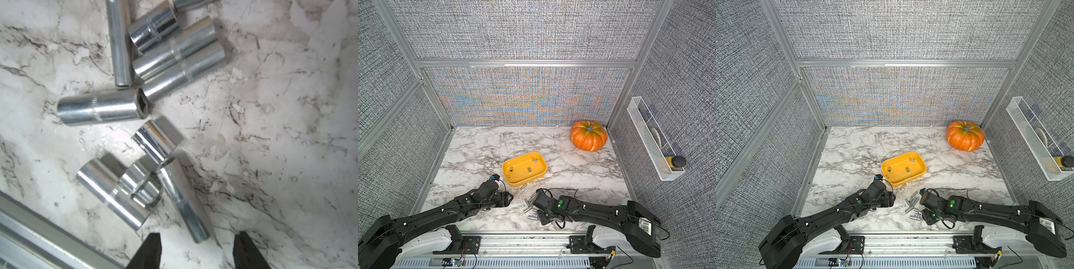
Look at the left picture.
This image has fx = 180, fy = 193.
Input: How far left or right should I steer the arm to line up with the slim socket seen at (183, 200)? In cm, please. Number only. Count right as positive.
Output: -1.0
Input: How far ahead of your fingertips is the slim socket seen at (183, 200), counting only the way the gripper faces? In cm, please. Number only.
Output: 1.8
